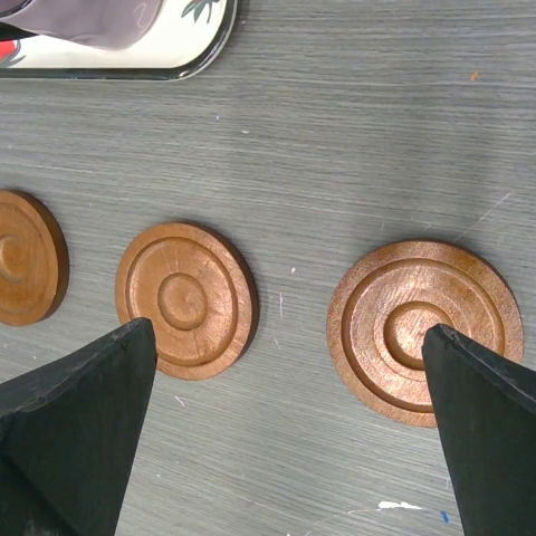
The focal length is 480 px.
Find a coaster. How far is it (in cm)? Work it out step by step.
Position in the image: (420, 285)
Edge pixels: (345, 381), (493, 270)
Size in the image = sqrt((493 - 345)^2 + (381 - 270)^2) = 185 px
True size ≈ 10.7 cm
Depth = focal length * true size / size in the image = 480 * 10.7 / 185 = 27.8 cm
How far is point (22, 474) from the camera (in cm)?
7.8
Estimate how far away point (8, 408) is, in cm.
8.0
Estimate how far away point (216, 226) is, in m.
0.32
